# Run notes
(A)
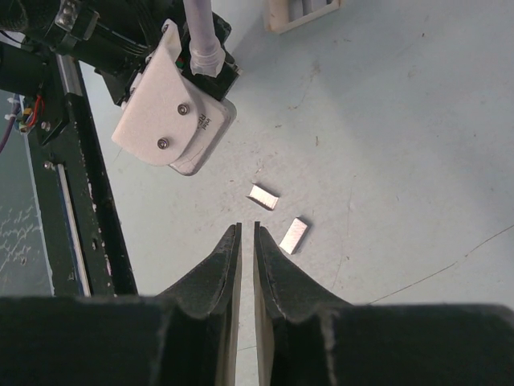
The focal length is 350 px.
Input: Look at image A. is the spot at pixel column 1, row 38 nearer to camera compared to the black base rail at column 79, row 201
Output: no
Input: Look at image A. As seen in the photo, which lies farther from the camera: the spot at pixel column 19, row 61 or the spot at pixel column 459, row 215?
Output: the spot at pixel column 19, row 61
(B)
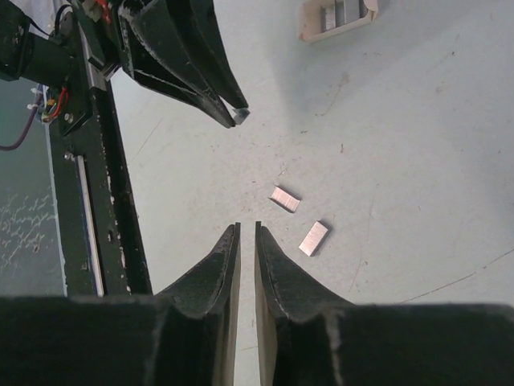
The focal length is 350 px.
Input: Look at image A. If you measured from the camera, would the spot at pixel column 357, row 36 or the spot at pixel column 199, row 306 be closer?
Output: the spot at pixel column 199, row 306
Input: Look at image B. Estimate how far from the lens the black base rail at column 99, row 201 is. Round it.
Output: 44 centimetres
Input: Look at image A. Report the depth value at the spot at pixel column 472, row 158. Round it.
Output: 21 centimetres
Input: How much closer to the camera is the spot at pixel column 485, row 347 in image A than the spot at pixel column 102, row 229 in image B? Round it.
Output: 39 centimetres
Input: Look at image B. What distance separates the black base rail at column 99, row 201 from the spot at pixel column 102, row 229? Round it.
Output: 4 centimetres
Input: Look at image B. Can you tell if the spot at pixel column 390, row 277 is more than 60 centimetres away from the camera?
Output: no
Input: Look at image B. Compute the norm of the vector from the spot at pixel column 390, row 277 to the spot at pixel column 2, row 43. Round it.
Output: 50 centimetres
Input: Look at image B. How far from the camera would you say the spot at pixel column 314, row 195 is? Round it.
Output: 28 centimetres
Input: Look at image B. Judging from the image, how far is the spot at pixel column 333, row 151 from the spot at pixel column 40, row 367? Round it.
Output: 26 centimetres
